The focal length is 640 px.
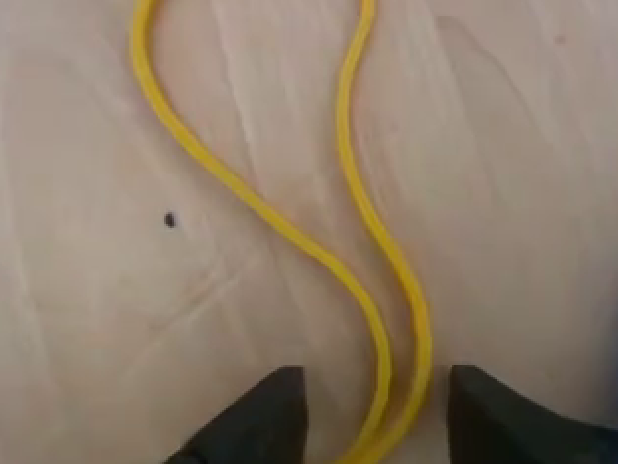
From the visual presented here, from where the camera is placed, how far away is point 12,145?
9.3 centimetres

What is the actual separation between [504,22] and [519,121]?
1.5 cm

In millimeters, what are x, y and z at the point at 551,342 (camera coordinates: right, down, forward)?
(34, 15, 88)

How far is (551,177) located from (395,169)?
2.1 centimetres

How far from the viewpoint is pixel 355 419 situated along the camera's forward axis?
0.094m

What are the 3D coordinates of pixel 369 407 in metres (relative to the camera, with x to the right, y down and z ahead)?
(0.009, 0.026, 0.094)

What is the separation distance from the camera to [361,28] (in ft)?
0.302

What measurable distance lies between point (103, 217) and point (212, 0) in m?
0.034

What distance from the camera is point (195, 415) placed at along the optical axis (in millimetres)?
95

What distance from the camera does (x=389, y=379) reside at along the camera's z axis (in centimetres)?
9.4

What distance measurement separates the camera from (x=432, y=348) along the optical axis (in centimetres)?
9.0

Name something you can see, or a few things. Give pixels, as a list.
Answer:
- yellow rubber band (416, 316)

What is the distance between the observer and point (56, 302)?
0.304 feet

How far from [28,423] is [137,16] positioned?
62mm

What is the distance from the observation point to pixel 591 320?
0.088 metres
